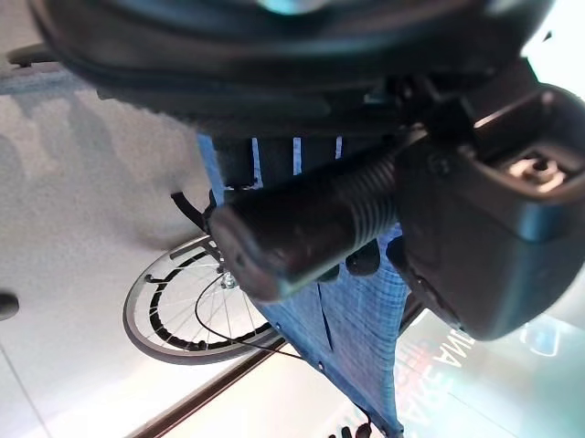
Looking through the camera, pixel [366, 253] is about 4.8 inches away.
Relative to the camera, pixel [19, 384] sits at a depth of 25.6 inches.
In the real scene, pixel [20, 351] and pixel [55, 301] are separated by 5.4 inches, point to point.
Weighing pixel [507, 260] against pixel [281, 405] for camera distance, the nearer is pixel [507, 260].
The depth of pixel [20, 351] is 25.0 inches.
The 3D distance between pixel [19, 384] and pixel [281, 405] comes to 35.7 inches.
From where the picture was taken, pixel [55, 301] is about 25.8 inches away.
